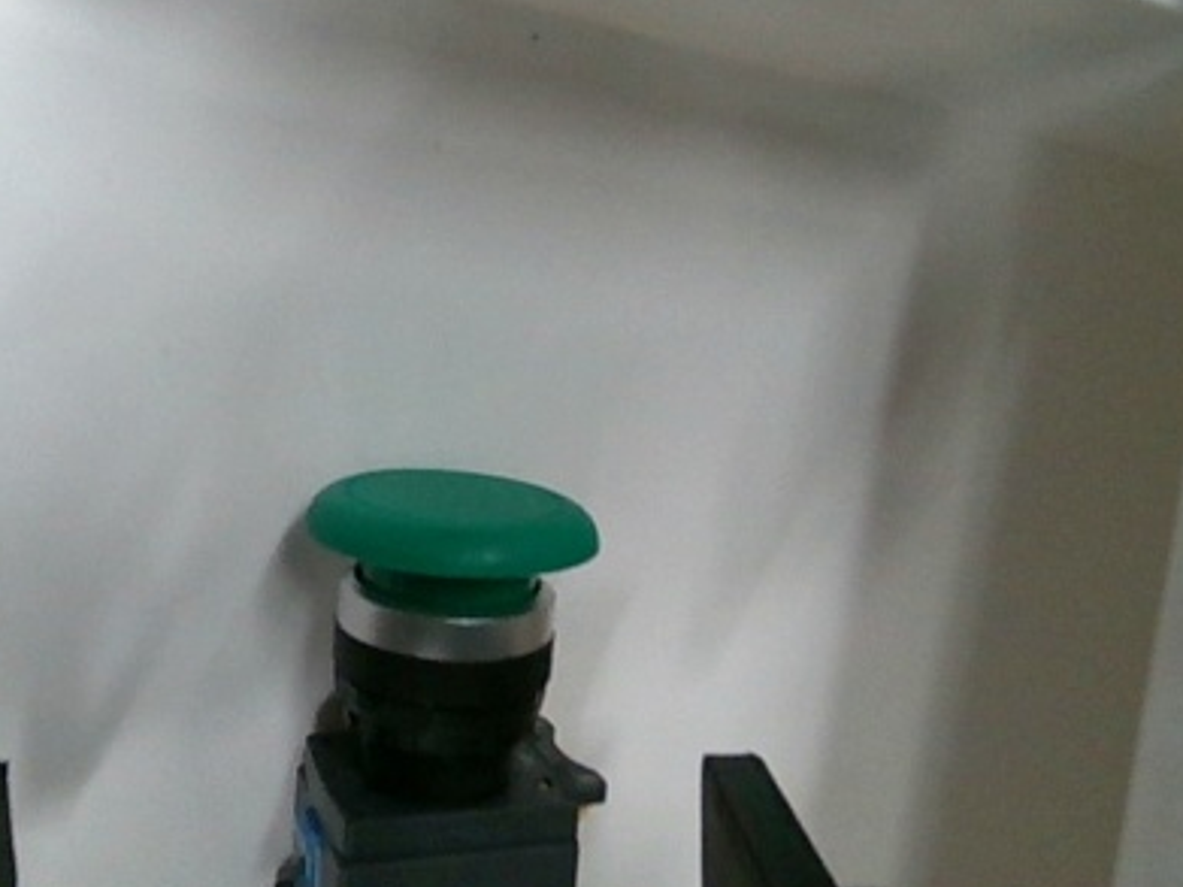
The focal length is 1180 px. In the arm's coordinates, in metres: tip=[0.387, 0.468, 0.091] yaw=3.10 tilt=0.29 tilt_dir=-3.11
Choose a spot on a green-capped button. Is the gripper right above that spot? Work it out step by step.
Green-capped button: pixel (446, 758)
Spot straight below the gripper: (356, 779)
Offset right in the image ≈ 0.010 m
Offset up in the image ≈ 0.005 m
Image right, in the arm's axes = (cos(yaw), sin(yaw)) = (cos(3.10), sin(3.10)) = (-0.999, 0.042)
Image up, in the arm's axes = (-sin(yaw), cos(yaw)) = (-0.042, -0.999)
Move = offset right × image right + offset up × image up = 0.010 × (-0.999, 0.042) + 0.005 × (-0.042, -0.999) = (-0.010, -0.005) m
Target = tip + move = (0.387, 0.468) + (-0.010, -0.005) = (0.377, 0.463) m
Distance to move = √((-0.010)² + (-0.005)²) = 0.011 m
Lined up (within 0.02 m)? 0.011 < 0.02, so yes
